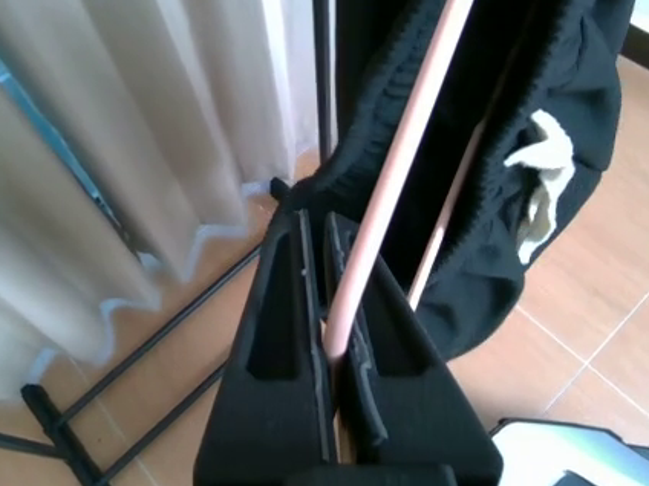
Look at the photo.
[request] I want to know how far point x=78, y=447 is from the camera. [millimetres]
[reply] Approx. 1034 mm.
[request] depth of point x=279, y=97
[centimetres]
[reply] Approx. 103.9 cm.
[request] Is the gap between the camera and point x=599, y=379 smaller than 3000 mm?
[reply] Yes.
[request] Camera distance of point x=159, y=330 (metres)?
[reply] Approx. 1.155 m.
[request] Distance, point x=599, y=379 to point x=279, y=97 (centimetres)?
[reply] Approx. 89.3 cm.
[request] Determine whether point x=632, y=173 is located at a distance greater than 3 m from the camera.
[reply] No.
